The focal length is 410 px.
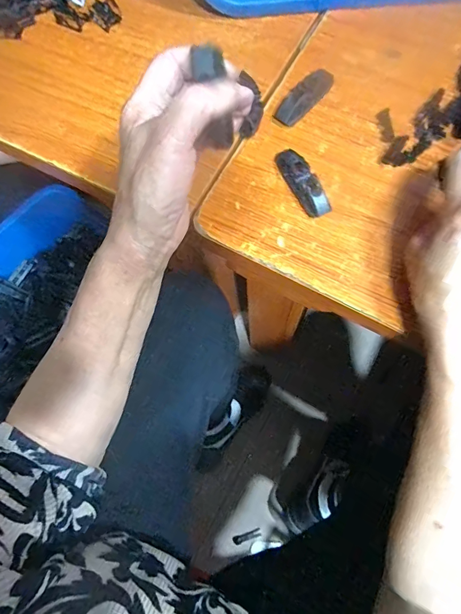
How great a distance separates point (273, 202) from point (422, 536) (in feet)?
0.93

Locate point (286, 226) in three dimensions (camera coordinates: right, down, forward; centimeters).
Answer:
(4.9, -7.1, 36.6)

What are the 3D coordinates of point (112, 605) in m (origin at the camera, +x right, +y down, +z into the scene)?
(-0.068, 0.172, 0.238)

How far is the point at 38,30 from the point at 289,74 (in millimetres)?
298

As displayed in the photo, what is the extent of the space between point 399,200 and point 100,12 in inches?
15.68

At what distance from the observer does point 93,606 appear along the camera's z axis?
23.8 centimetres

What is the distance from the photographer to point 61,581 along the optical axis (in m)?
0.26

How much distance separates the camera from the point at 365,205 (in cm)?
36.8

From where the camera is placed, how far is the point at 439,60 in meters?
0.42

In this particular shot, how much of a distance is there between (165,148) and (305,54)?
0.922 ft

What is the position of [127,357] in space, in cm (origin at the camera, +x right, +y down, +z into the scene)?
(-7.9, 3.9, 31.8)

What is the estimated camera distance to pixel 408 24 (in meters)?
0.44

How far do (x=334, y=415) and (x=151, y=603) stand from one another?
2.116 feet

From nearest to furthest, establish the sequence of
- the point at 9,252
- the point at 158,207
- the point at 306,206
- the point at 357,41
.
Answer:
the point at 158,207, the point at 306,206, the point at 357,41, the point at 9,252

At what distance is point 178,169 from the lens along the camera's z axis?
0.810ft

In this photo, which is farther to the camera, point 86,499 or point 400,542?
point 86,499

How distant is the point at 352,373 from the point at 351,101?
57.1cm

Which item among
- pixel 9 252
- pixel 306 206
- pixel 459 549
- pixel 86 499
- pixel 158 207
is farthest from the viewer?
pixel 9 252

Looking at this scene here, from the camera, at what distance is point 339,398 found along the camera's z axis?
33.48 inches

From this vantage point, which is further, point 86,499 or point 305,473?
point 305,473

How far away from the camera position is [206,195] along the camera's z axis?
38.1cm

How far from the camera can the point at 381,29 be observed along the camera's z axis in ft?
1.44

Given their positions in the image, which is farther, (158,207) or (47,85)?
(47,85)
